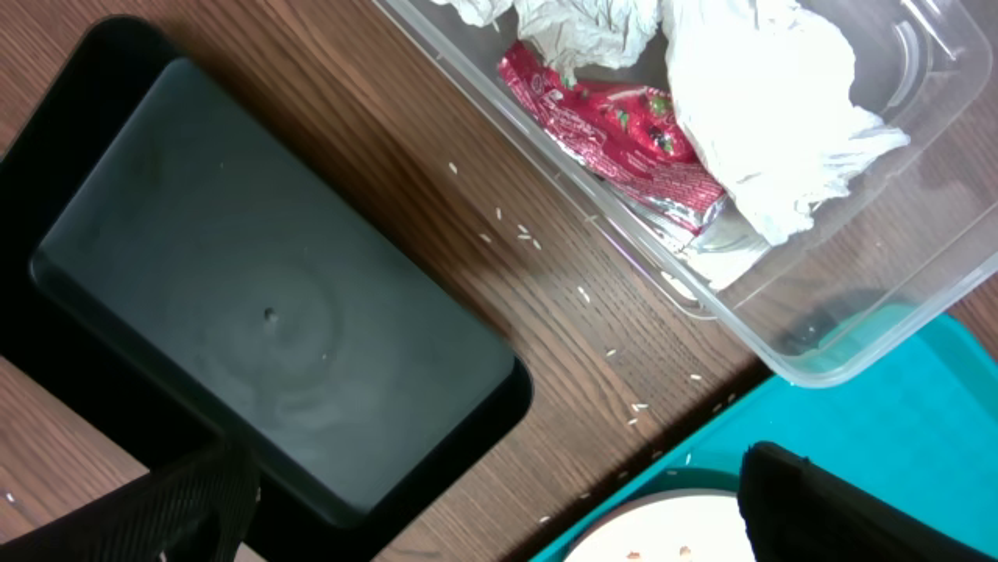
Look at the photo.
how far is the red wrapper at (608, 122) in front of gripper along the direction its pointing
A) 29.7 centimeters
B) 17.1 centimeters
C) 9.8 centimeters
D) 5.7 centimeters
B
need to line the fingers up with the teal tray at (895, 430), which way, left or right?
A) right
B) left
A
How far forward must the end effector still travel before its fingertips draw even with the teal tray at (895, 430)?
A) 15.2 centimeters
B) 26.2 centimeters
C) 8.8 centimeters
A
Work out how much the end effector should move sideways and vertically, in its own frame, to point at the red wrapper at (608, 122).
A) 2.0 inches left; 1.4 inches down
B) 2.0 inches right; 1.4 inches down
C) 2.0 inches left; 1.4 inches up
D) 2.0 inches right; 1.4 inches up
D
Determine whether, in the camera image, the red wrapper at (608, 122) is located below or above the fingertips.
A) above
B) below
A
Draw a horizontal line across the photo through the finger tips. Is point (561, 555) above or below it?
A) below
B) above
A
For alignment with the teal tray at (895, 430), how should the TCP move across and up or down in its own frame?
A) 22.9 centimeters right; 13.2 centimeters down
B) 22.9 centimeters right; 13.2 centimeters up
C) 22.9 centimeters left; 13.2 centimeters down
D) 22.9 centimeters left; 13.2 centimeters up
A
